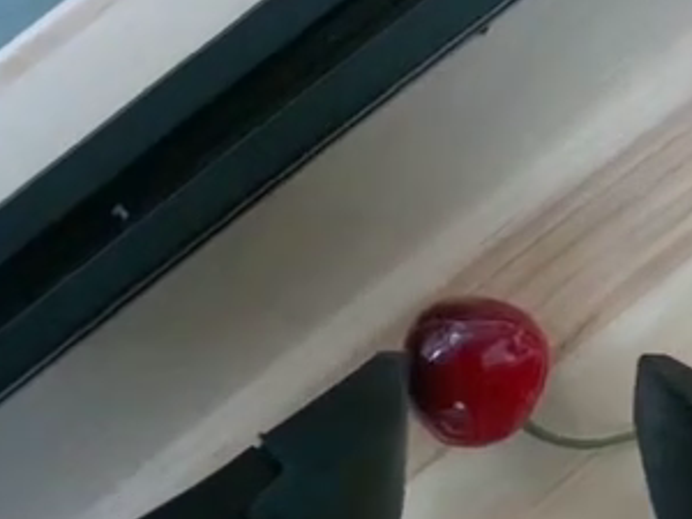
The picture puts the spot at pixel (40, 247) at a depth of 0.112 m.
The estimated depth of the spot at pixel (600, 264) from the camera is 0.125 m.
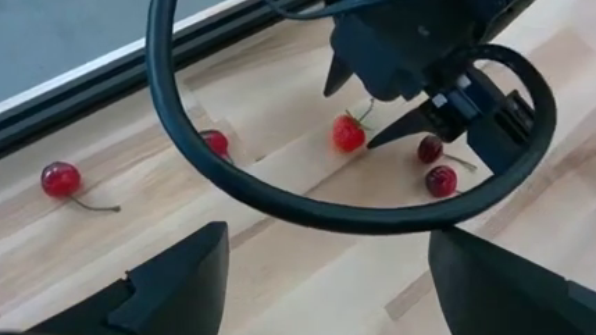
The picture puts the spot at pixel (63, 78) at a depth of 0.322 m.
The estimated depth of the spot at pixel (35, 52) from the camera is 1.277 m.
